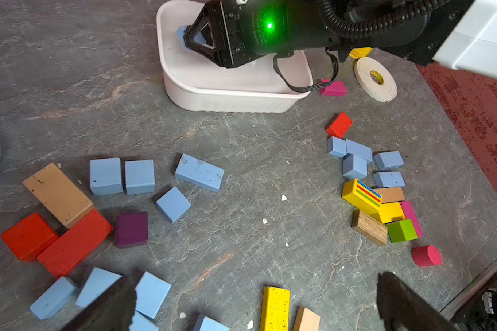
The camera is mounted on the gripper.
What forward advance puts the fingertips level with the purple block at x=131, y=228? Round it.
Looks like 0.13 m.
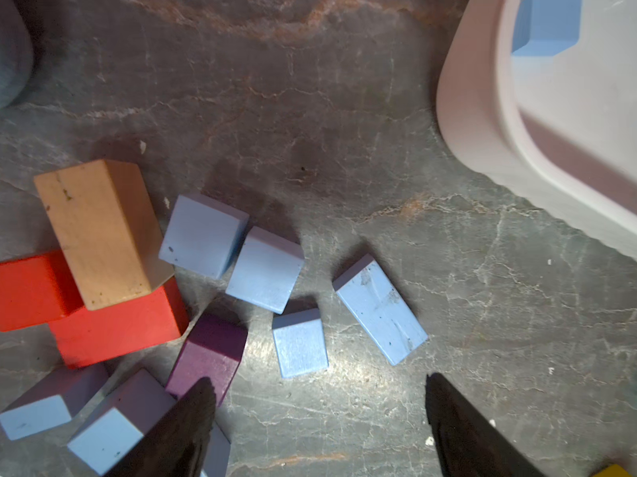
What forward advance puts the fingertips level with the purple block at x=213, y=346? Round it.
Looks like 0.04 m.
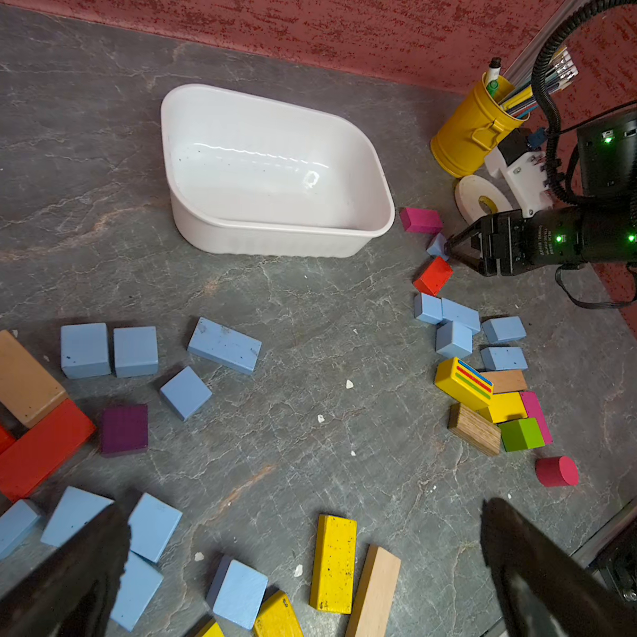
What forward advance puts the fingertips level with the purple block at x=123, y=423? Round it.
Looks like 0.13 m.
